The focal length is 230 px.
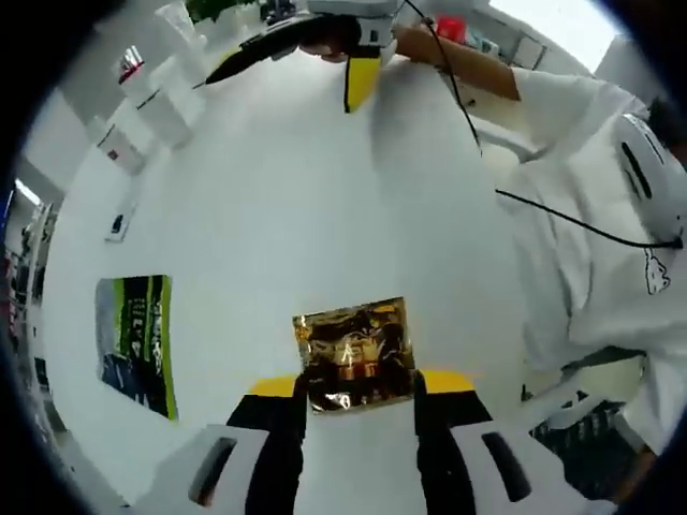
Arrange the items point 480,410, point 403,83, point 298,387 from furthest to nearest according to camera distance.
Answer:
point 403,83 > point 298,387 > point 480,410

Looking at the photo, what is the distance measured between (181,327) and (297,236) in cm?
11.3

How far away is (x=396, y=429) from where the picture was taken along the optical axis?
4.43 inches

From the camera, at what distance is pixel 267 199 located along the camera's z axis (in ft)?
0.50

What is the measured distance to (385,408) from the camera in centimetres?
11.6

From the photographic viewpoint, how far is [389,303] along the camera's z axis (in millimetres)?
127

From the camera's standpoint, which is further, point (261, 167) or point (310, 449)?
point (261, 167)

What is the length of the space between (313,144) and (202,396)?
0.700ft

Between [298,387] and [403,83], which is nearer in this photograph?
[298,387]

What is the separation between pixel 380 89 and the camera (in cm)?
18.7

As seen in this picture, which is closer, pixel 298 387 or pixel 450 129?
pixel 298 387

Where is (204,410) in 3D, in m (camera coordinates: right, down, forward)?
(-0.109, 0.101, 0.114)

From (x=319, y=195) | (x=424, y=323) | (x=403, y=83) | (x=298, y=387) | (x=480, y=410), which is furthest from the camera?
(x=403, y=83)

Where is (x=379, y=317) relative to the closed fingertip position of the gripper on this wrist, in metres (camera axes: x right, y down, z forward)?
(0.016, -0.024, 0.001)

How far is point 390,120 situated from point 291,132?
0.293 feet

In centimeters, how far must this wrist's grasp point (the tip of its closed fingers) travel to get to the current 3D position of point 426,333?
4.7

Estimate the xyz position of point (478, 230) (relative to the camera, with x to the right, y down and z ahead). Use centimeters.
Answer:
(8.8, -2.9, 14.3)

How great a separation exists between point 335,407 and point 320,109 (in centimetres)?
24.3

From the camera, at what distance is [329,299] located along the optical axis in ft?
0.44

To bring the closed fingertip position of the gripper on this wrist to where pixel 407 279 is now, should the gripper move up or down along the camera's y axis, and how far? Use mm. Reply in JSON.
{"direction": "up", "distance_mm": 45}

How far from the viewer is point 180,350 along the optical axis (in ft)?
0.41

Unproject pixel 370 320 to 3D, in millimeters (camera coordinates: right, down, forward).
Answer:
(9, 28, 125)

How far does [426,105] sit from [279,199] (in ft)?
0.58

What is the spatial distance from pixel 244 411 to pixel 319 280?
8.7 cm

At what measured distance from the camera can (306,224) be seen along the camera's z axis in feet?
0.48

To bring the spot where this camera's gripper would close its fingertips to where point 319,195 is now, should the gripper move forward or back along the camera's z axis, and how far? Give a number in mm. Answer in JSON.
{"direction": "forward", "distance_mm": 27}

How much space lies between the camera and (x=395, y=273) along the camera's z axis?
13.7 centimetres
